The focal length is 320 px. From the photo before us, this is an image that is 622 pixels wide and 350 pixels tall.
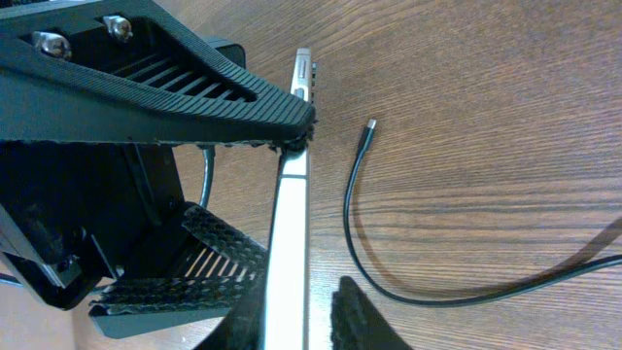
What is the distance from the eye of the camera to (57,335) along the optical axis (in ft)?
2.274

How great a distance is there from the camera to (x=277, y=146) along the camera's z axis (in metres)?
0.080

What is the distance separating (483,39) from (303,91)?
0.164m

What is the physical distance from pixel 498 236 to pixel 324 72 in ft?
0.623

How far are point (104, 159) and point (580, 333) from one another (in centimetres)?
25.9

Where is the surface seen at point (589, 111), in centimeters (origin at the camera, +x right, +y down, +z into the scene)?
(15.8, -3.5, 17.6)

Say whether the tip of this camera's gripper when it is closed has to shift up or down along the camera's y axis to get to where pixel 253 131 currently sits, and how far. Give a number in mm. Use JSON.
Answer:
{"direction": "up", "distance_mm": 45}

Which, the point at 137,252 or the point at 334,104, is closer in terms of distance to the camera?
the point at 137,252

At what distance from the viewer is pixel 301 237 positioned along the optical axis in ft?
0.221

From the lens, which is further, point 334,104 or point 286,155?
point 334,104

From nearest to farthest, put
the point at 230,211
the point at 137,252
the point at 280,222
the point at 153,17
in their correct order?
the point at 280,222 → the point at 153,17 → the point at 137,252 → the point at 230,211

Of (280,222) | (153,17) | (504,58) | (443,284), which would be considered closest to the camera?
(280,222)

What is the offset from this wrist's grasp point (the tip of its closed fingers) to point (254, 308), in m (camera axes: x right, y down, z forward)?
(-0.012, -0.005, -0.026)

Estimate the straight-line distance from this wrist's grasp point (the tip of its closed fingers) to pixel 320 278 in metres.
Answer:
0.205

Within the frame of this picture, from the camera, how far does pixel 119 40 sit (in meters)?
0.087

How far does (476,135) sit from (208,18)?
0.340 meters

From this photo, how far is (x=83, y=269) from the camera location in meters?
0.128

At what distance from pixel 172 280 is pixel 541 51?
23.7cm

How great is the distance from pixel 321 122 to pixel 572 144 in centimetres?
18.0

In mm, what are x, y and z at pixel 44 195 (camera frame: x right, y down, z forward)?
(-81, 7, 96)

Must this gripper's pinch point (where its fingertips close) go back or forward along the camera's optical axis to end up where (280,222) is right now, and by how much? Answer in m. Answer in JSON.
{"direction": "back", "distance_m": 0.026}

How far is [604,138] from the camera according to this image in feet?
0.564

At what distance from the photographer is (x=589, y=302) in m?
0.177

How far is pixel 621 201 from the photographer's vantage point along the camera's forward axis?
0.168 m

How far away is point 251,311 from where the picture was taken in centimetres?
6.6

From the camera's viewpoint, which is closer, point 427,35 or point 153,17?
point 153,17

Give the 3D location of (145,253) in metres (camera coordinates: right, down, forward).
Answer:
(-0.073, 0.036, 0.140)
